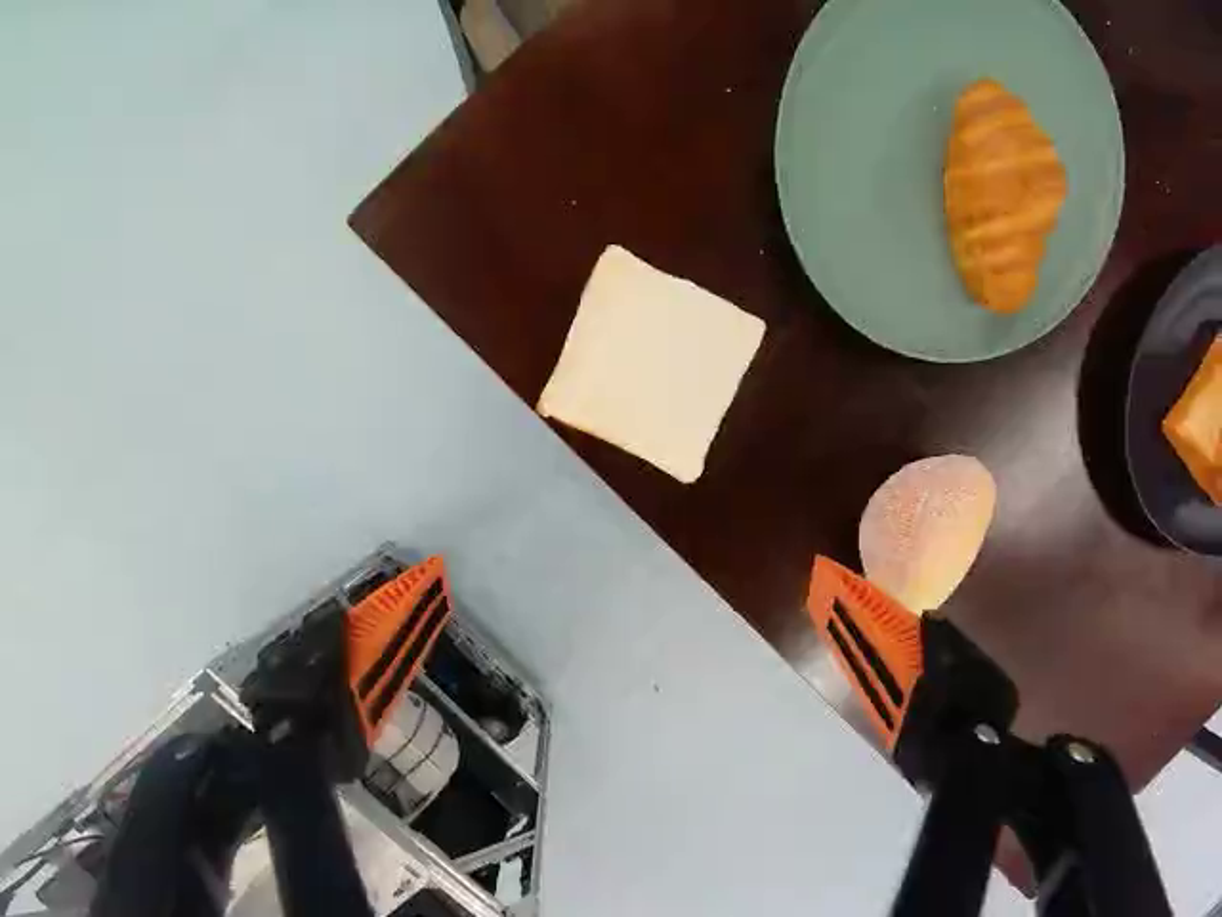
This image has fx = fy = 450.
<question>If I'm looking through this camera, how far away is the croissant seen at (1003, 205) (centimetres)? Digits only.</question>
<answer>26.8</answer>
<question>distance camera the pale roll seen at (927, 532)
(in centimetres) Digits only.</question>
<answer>27.8</answer>
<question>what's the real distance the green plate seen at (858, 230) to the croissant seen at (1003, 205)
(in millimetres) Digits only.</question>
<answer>80</answer>
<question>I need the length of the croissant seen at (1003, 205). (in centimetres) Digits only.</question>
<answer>13.3</answer>
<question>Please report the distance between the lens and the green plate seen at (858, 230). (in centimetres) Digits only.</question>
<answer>29.5</answer>
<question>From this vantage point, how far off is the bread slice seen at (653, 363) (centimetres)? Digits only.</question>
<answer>28.1</answer>
